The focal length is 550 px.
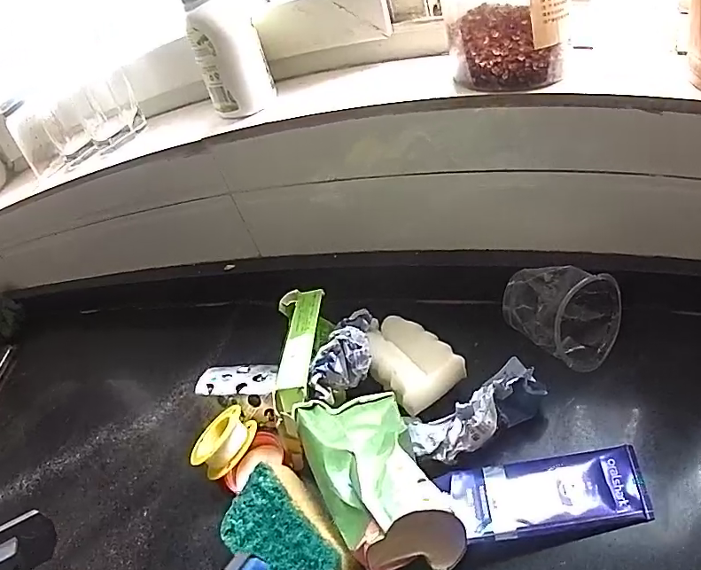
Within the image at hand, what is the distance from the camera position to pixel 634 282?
0.371 meters

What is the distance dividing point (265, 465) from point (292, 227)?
21.7 centimetres

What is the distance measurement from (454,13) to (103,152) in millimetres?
363

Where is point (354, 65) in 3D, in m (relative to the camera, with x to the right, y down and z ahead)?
(-0.007, -0.189, 0.443)

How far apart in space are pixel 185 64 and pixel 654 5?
1.332 ft

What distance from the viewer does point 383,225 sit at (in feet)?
1.454

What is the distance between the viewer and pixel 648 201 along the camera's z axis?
1.109 ft

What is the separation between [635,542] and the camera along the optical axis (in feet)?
0.853

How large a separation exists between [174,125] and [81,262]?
0.230 meters

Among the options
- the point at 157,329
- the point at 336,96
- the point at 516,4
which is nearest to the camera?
the point at 516,4

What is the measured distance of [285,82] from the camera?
46.4 centimetres

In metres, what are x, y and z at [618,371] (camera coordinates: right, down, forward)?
(0.190, 0.058, 0.351)

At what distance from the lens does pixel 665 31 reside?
325 mm

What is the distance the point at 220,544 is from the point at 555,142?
36.2 centimetres

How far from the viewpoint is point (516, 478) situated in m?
0.306

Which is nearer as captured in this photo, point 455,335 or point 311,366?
point 311,366

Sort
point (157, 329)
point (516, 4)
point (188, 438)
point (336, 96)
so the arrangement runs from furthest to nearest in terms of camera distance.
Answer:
point (157, 329) > point (188, 438) > point (336, 96) > point (516, 4)

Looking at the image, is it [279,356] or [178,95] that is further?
[178,95]

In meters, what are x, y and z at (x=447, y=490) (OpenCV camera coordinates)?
(0.059, 0.130, 0.323)

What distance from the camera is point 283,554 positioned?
29.2cm

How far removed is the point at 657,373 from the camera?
0.339m

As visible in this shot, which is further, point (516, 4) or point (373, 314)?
point (373, 314)

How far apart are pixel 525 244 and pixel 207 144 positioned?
0.271 meters
